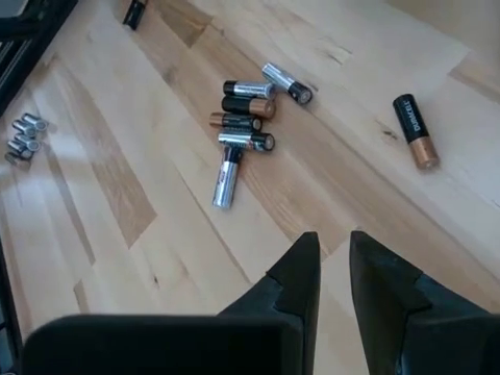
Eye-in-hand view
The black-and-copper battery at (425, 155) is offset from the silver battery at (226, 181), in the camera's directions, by 5.3 in to the right, 0.5 in up and 2.7 in back.
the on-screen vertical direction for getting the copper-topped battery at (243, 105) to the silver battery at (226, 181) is down
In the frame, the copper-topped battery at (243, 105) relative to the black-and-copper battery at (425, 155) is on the left.
